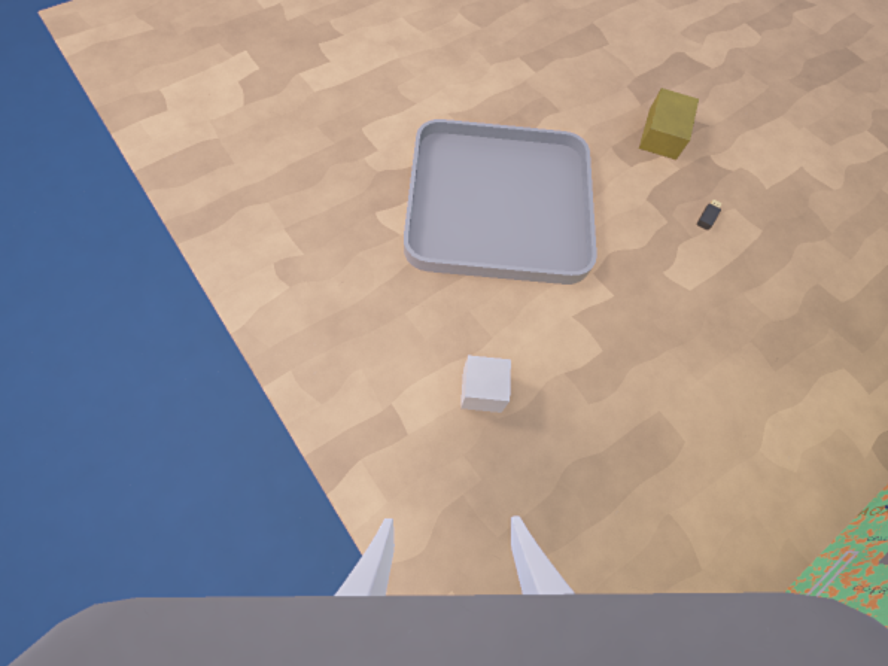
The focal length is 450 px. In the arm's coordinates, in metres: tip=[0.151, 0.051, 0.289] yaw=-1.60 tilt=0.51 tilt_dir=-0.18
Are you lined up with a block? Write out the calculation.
Block: at (486, 383)
Where the gripper would land: (425, 535)
Offset right in the picture ~ 0.060 m
Offset up in the picture ~ 0.138 m
Picture right, in the arm's axes = (cos(yaw), sin(yaw)) = (cos(-1.60), sin(-1.60)) = (-0.029, -1.000)
Picture up, in the arm's axes = (-sin(yaw), cos(yaw)) = (1.000, -0.029)
Move = offset right * picture right + offset up * picture up = 0.060 * (-0.029, -1.000) + 0.138 * (1.000, -0.029) = (0.136, -0.064) m
New position = tip + move = (0.151, 0.051) + (0.136, -0.064) = (0.287, -0.013) m
Distance to move = sqrt(0.136**2 + (-0.064)**2) = 0.150 m
Lined up (within 0.02 m)? 0.150 >= 0.02, so no
